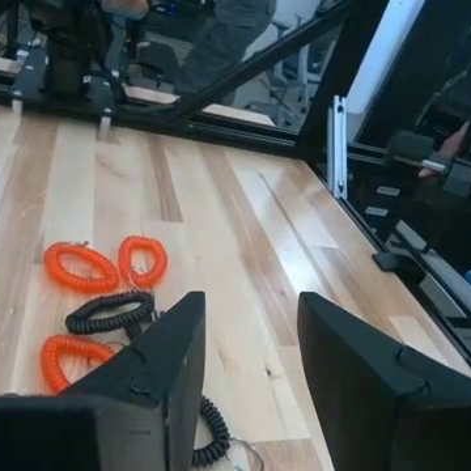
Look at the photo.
Question: Should the camera pan right to bring the orange keychain at pixel (60, 346) to the centre of the shot?
Answer: no

Question: To tow the orange keychain at pixel (60, 346) closer to the centre of the photo, which side of it should the rope be tied to, left or right?
Answer: right

Question: From which side should air be blown at the orange-red spring keychain at pixel (87, 285) to move it away from the photo's middle, left or right?
Answer: right

